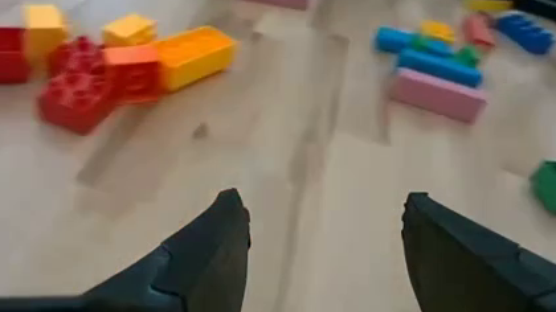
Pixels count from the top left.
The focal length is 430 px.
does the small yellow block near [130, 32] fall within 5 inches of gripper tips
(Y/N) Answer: N
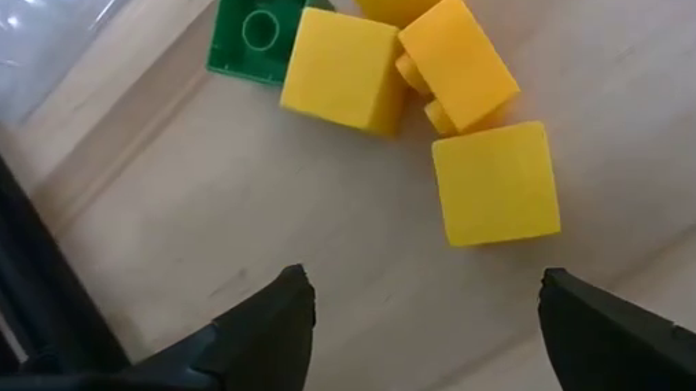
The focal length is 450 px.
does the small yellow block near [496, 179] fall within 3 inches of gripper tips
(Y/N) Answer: Y
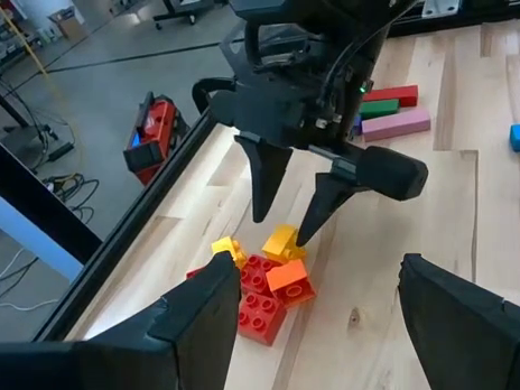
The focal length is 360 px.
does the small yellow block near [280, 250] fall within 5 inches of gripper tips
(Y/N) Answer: N
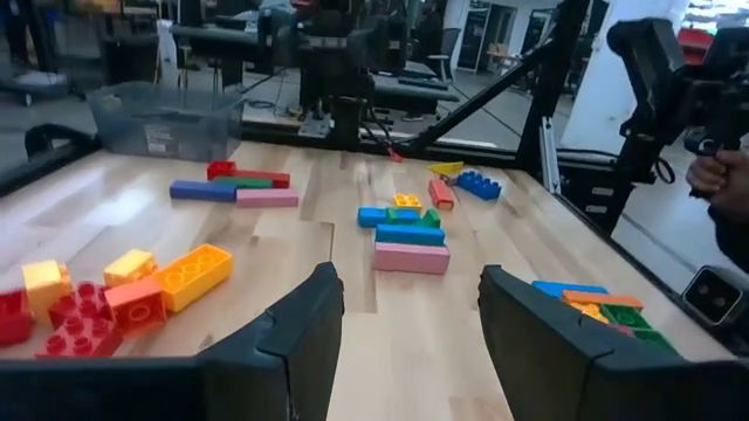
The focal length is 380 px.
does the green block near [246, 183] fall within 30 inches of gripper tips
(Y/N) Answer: Y
